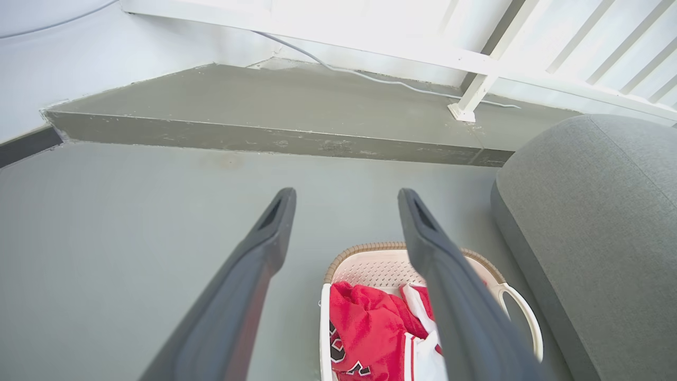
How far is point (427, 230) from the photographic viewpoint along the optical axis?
0.263 feet

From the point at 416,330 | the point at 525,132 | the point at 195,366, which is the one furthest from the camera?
the point at 525,132

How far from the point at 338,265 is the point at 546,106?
1.16 meters

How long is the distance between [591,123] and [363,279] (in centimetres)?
47.4

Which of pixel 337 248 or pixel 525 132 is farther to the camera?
pixel 525 132

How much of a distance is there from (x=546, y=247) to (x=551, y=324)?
0.453 feet

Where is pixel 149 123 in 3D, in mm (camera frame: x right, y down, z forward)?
(-370, -115, 500)

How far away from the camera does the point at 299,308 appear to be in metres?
0.42

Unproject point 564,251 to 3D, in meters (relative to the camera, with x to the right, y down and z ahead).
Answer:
(0.380, 0.117, 0.416)

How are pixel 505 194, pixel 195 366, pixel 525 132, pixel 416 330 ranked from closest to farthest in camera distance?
pixel 195 366 → pixel 416 330 → pixel 505 194 → pixel 525 132

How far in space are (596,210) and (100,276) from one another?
0.77 m

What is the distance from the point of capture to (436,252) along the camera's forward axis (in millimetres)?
73

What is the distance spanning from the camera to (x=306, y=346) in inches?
15.36

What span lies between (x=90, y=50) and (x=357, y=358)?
2.201ft

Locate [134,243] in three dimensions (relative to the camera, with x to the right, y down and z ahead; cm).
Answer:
(-33.9, 10.3, 41.9)

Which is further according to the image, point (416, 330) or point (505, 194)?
point (505, 194)

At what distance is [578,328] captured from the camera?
0.38 metres

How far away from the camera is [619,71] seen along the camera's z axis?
2.461ft

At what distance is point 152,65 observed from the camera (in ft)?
1.80

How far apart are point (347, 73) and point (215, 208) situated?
0.55 m

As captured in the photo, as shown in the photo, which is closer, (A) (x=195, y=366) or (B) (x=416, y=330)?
(A) (x=195, y=366)

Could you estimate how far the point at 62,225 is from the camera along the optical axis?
40.5 centimetres

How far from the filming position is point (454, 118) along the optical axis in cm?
76.8
